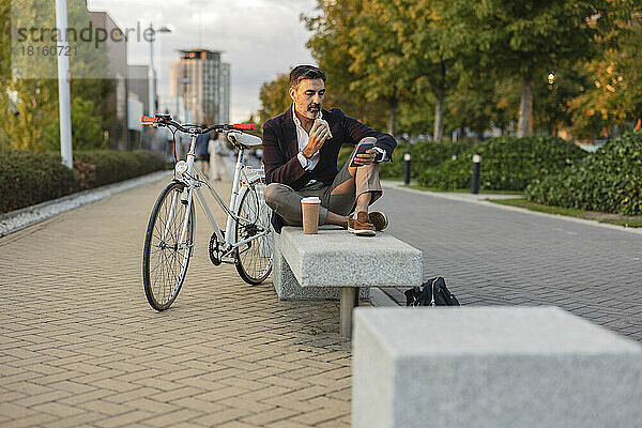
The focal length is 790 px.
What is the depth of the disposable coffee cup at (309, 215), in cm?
513.7
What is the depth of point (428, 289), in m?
5.203
